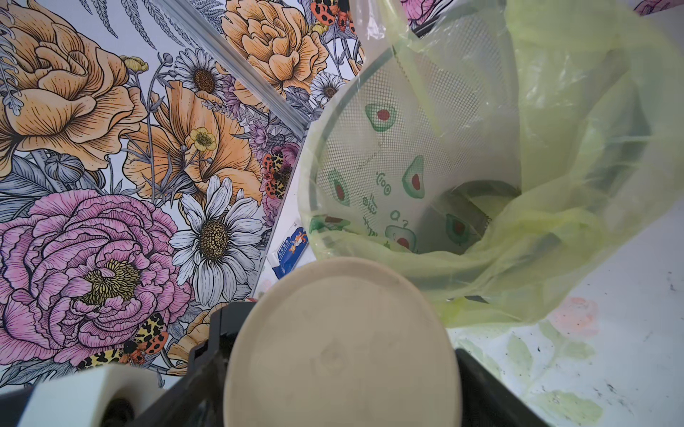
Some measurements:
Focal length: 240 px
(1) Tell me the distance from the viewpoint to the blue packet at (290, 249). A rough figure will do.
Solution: The blue packet at (290, 249) lies at roughly 0.60 m from the camera.
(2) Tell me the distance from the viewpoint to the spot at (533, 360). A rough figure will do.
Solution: The spot at (533, 360) lies at roughly 0.30 m from the camera.
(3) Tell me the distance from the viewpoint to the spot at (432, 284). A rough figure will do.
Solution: The spot at (432, 284) lies at roughly 0.13 m from the camera.
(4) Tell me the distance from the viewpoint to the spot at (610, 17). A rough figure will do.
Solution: The spot at (610, 17) lies at roughly 0.13 m from the camera.
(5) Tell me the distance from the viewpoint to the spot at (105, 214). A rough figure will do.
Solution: The spot at (105, 214) lies at roughly 0.49 m from the camera.
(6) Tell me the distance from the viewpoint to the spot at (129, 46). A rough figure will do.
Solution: The spot at (129, 46) lies at roughly 0.50 m from the camera.
